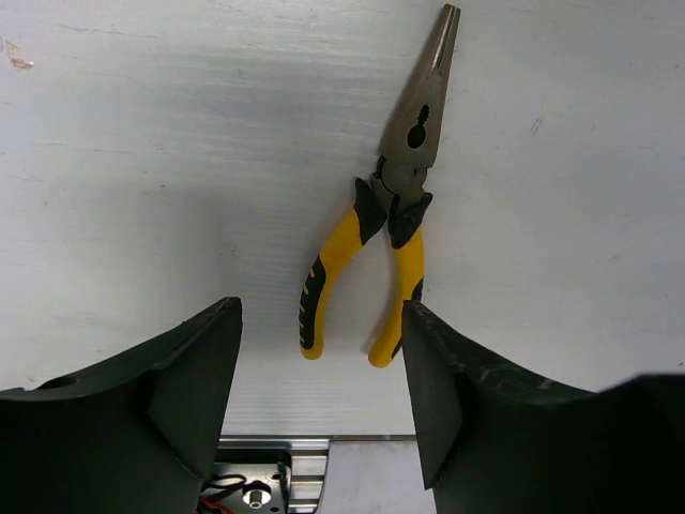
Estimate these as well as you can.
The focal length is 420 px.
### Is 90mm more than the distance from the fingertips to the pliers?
yes

